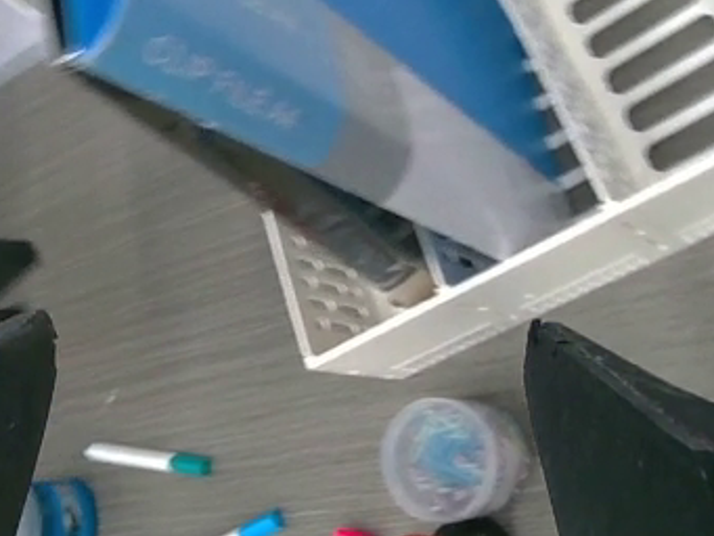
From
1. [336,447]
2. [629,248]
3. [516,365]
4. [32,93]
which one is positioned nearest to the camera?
[629,248]

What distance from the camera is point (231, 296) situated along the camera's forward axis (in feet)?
1.842

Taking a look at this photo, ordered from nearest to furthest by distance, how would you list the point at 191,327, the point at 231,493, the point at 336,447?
the point at 336,447 < the point at 231,493 < the point at 191,327

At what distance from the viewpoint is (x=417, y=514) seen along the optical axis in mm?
405

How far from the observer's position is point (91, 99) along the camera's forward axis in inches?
27.05

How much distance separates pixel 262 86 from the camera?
0.200 meters

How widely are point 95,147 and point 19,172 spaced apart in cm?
10.7

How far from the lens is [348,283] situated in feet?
1.556

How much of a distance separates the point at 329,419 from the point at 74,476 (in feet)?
0.798

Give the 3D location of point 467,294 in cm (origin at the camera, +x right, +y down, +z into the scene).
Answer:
(4.9, 1.1, 37.4)

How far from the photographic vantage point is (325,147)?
23.4 centimetres

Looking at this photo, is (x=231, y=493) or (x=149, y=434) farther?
(x=149, y=434)

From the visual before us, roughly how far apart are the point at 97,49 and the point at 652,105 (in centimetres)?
33.3

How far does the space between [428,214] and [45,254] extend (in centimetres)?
48.6

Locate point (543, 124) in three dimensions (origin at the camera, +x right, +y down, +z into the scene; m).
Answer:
(0.100, -0.078, 0.447)

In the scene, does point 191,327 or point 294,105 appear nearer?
point 294,105

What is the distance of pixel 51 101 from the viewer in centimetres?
71.9

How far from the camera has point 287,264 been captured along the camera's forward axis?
0.438m

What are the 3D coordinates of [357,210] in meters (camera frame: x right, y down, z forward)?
(0.000, -0.022, 0.308)

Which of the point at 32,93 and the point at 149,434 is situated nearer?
the point at 149,434

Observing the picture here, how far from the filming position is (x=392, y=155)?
262 mm

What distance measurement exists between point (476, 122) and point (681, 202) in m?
0.090

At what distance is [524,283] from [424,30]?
13.3cm
